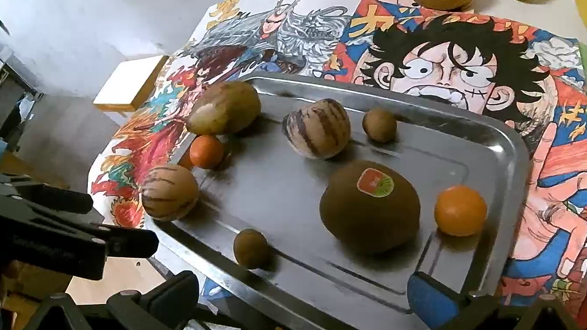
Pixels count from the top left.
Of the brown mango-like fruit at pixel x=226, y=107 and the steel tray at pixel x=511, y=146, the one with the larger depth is the brown mango-like fruit.
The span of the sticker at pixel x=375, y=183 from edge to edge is 2 cm.
